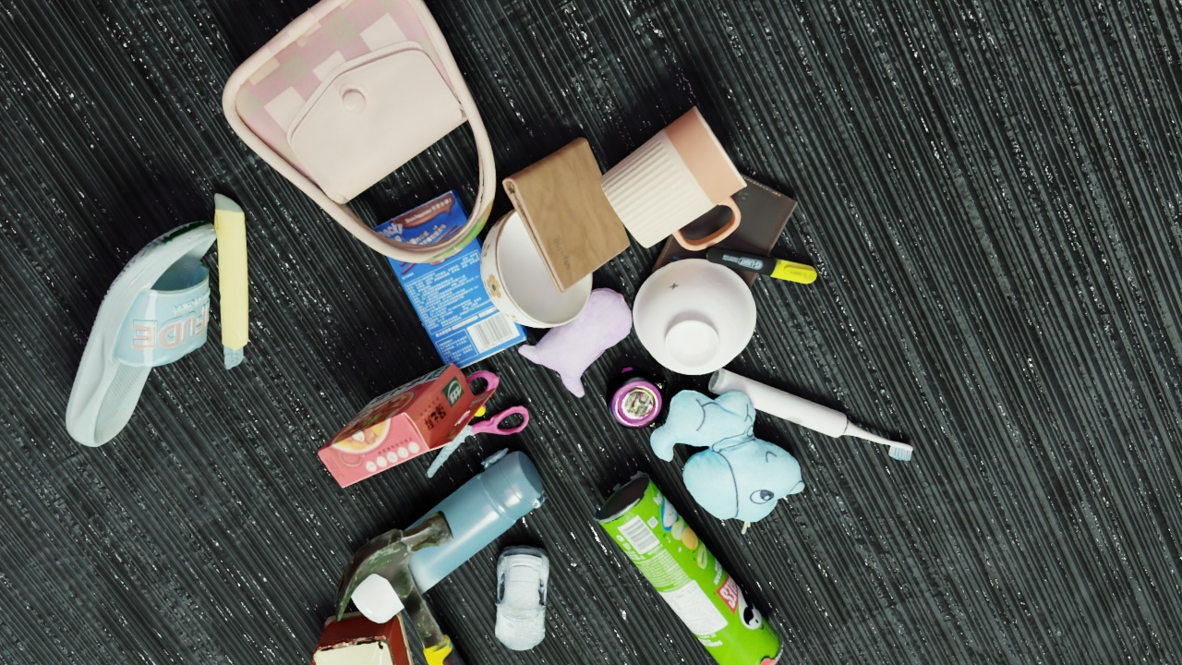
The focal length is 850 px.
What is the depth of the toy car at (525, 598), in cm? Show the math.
Edges: (523, 546), (521, 651)
True size across the line of sight ~ 11.0 cm
Apparent size = sqrt((523 - 521)**2 + (651 - 546)**2) = 105 px
Distance = focal length * true size / apparent size = 850 * 11.0 / 105 = 89.0 cm
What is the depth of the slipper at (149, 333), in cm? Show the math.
Edges: (212, 224), (76, 440)
True size across the line of sight ~ 23.5 cm
Apparent size = sqrt((212 - 76)**2 + (440 - 224)**2) = 255 px
Distance = focal length * true size / apparent size = 850 * 23.5 / 255 = 78.3 cm
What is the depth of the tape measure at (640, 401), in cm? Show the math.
Edges: (633, 366), (633, 429)
True size across the line of sight ~ 6.1 cm
Apparent size = 429 - 366 = 63 px
Distance = focal length * true size / apparent size = 850 * 6.1 / 63 = 82.3 cm
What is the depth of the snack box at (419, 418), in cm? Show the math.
Edges: (321, 461), (498, 378)
True size across the line of sight ~ 18.0 cm
Apparent size = sqrt((498 - 321)**2 + (461 - 378)**2) = 195 px
Distance = focal length * true size / apparent size = 850 * 18.0 / 195 = 78.5 cm
